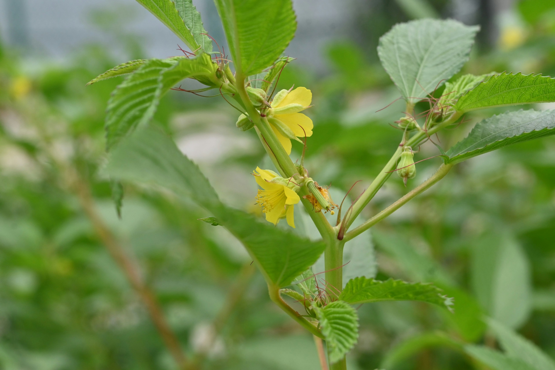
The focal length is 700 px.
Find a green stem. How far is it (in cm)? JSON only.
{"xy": [392, 167], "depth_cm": 21.9}
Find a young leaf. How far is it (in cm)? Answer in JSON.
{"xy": [192, 182], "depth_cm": 18.6}
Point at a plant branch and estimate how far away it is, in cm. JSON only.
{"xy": [399, 201], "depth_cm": 21.5}
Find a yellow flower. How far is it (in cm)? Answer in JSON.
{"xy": [290, 116], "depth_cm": 21.6}
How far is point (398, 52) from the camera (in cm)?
26.4
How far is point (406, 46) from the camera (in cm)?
26.6
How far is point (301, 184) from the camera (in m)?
0.212
